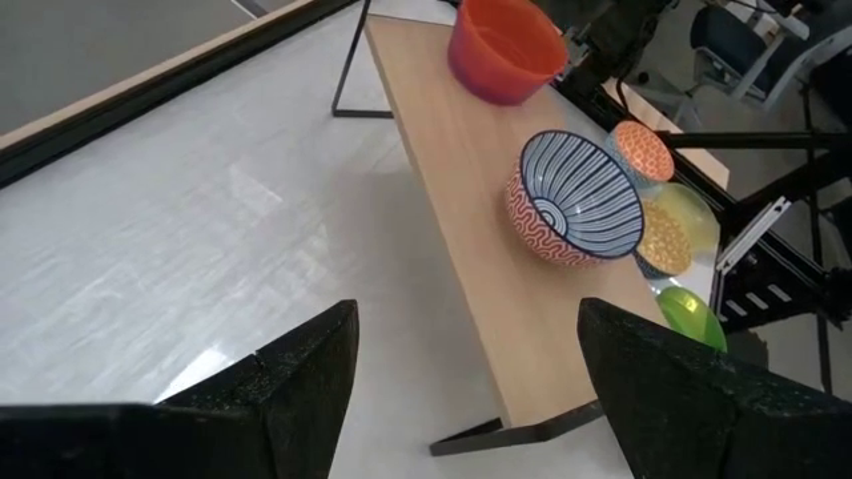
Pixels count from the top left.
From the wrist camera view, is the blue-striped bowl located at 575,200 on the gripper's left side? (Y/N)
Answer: N
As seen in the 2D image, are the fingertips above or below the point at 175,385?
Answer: above
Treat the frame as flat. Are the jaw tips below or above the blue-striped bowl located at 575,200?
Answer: below
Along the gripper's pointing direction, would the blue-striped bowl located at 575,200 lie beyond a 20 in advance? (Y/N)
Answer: N
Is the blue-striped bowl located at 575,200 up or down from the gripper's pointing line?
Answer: down
